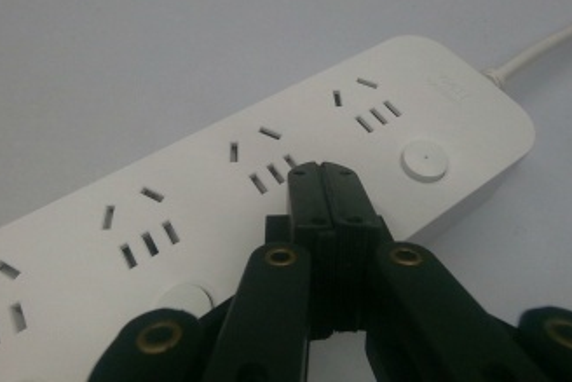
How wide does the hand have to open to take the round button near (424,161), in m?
0.014 metres
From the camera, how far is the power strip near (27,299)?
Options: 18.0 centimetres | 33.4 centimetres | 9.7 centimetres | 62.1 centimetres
9.7 centimetres
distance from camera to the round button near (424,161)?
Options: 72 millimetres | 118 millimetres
118 millimetres
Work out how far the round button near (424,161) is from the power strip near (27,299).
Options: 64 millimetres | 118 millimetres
118 millimetres
